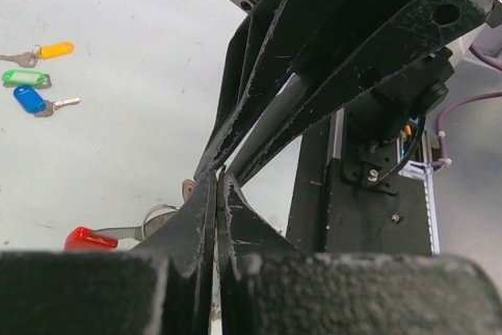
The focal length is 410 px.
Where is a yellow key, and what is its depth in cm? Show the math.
Location: (61, 49)
Edges: (38, 54), (74, 46)
Apparent span = √((74 - 38)² + (54 - 46)²) = 37 px
True span ≈ 4.6 cm
Depth = focal length · true span / apparent span = 410 · 4.6 / 37 = 51.0 cm
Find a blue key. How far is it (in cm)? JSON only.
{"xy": [26, 94], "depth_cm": 47.0}
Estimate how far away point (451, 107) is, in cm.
60.2
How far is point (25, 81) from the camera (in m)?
0.483
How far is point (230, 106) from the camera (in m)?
0.192
